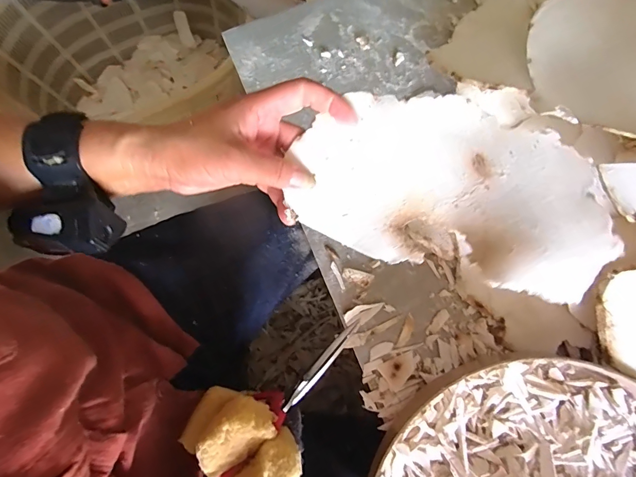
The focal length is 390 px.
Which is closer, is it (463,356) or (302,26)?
(463,356)

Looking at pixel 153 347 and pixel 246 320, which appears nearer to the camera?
pixel 153 347

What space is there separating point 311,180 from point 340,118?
1.95 inches

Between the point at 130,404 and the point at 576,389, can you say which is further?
the point at 576,389

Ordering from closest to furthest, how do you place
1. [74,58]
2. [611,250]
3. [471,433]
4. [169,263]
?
[611,250]
[471,433]
[169,263]
[74,58]

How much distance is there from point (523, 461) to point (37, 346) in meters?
0.378

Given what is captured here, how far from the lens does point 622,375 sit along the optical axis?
0.324 metres

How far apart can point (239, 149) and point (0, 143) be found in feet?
0.510

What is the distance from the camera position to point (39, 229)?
10.46 inches

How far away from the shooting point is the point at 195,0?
1.021 m

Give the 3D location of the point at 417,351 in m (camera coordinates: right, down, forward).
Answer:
(0.098, 0.110, 0.383)

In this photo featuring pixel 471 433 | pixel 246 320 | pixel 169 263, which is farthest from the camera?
pixel 246 320

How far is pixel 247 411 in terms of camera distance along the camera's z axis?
0.292 meters

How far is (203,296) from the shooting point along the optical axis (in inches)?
16.59

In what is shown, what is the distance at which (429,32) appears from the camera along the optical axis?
1.532 feet

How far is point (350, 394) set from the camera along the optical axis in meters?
0.627

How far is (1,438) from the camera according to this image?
0.622ft

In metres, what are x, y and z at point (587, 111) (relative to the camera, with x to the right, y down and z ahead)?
(0.202, -0.095, 0.291)

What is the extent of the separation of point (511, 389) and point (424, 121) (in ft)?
0.813

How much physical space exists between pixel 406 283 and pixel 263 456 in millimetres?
208

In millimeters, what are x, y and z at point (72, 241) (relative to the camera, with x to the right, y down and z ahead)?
(-165, 2, 265)

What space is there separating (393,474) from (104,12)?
1196 millimetres

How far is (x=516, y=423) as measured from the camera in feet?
1.137
